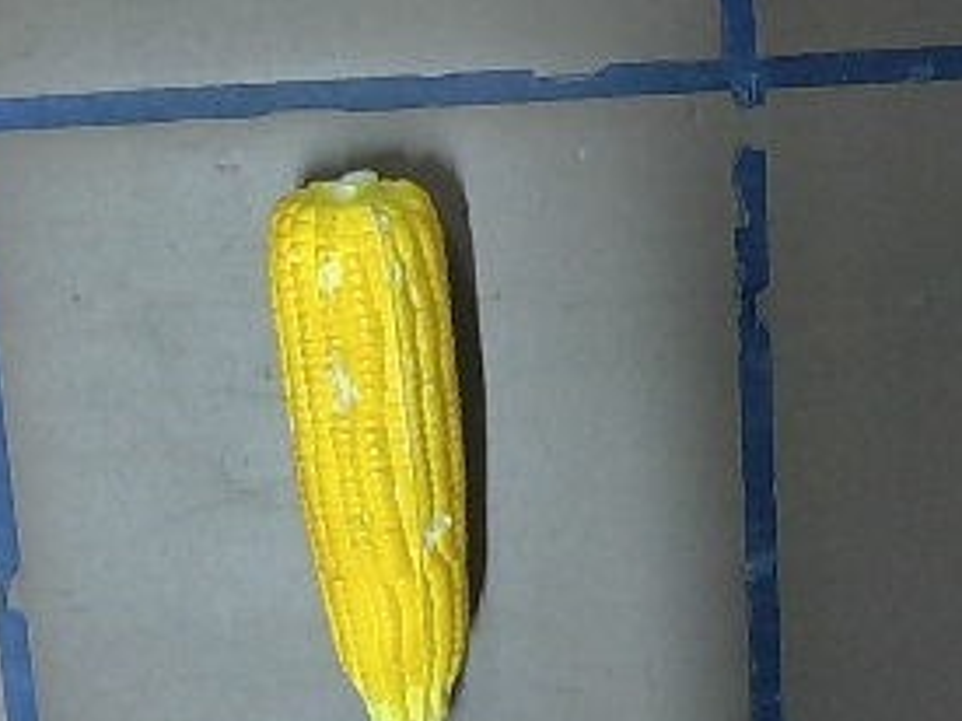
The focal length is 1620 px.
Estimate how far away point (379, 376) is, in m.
0.456
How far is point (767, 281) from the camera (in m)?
0.497
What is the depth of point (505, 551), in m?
0.514
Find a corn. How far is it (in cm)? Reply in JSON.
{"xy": [362, 288], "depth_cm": 45.0}
